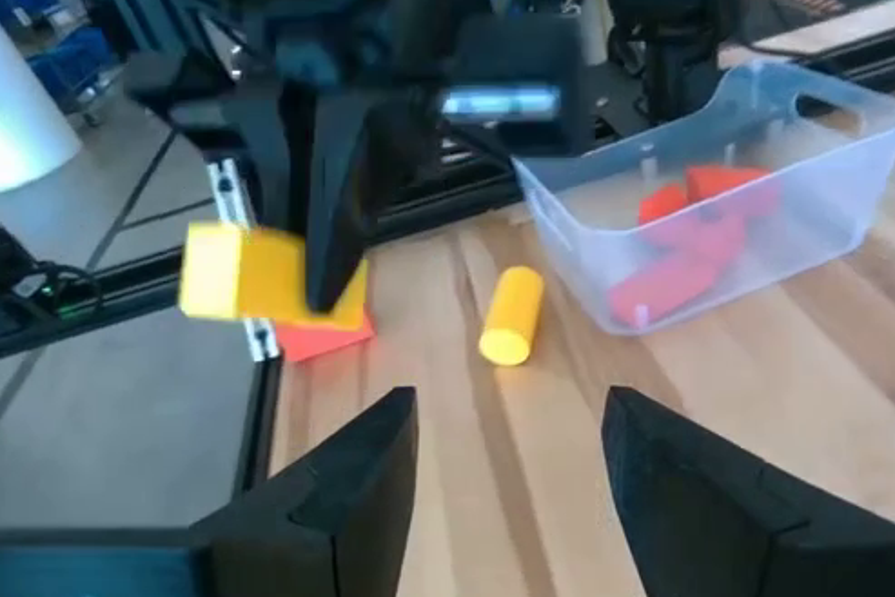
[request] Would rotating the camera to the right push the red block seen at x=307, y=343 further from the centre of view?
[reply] yes
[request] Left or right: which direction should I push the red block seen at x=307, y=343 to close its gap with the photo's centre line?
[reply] right
